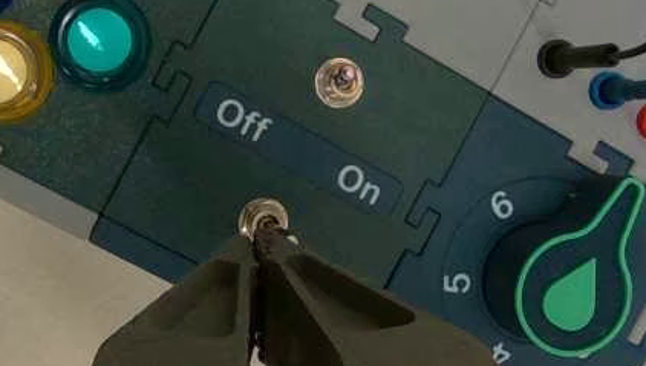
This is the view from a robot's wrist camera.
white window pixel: white window not found
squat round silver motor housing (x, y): not in view
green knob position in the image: (577,284)
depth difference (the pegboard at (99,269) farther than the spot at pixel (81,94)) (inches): not found
